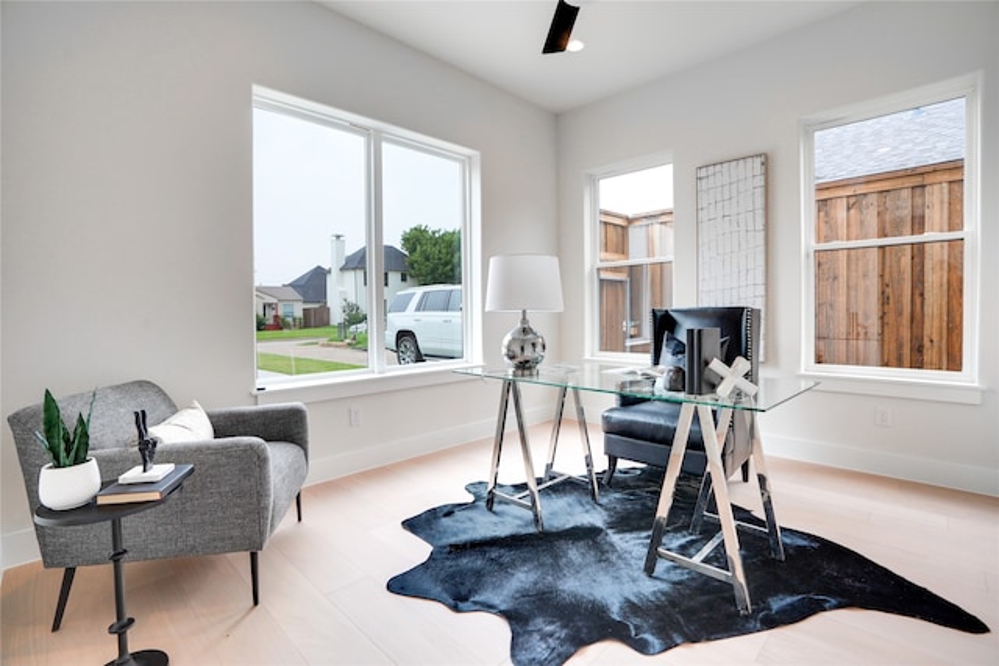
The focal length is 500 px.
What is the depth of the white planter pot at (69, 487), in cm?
135.0
